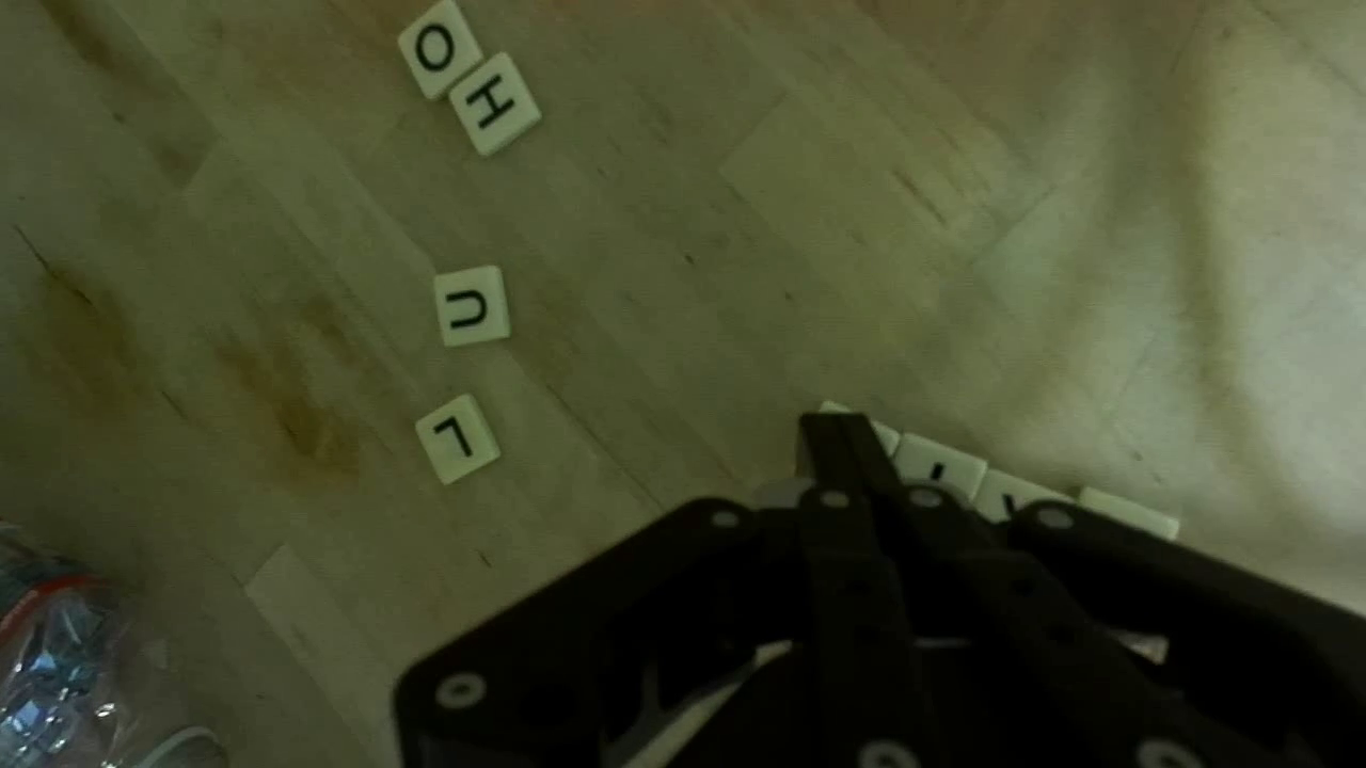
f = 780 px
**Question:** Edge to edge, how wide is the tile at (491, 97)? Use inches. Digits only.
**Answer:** 0.8

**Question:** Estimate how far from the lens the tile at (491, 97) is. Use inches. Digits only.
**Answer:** 7.7

